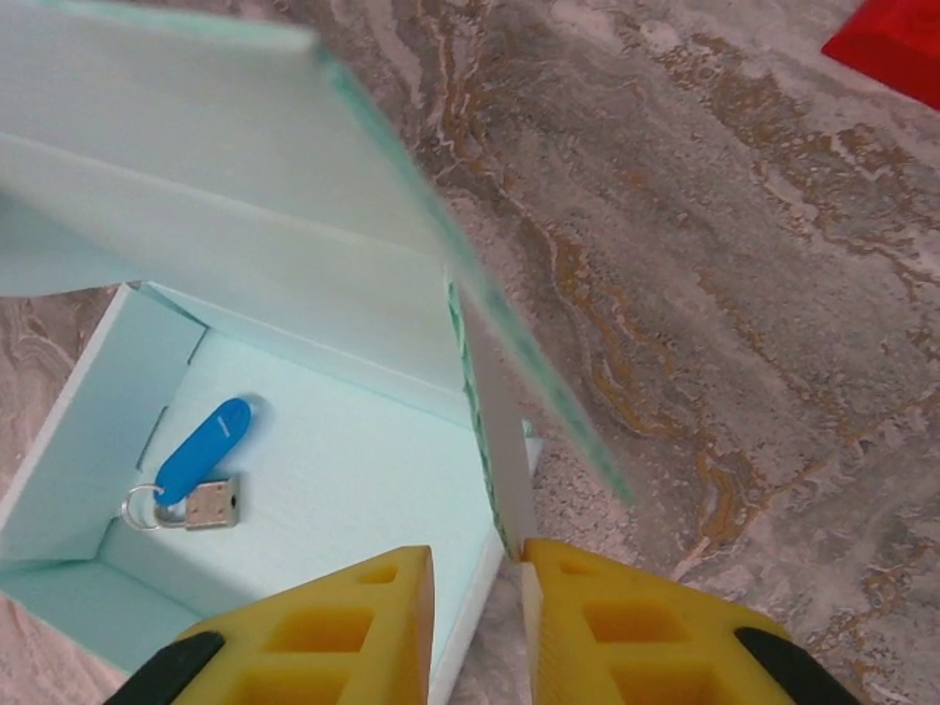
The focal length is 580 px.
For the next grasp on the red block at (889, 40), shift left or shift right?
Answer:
Right, no doubt.
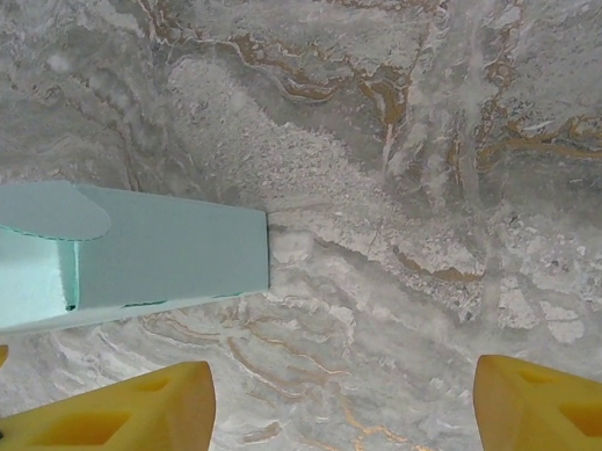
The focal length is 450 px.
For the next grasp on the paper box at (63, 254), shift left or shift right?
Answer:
Left, no doubt.
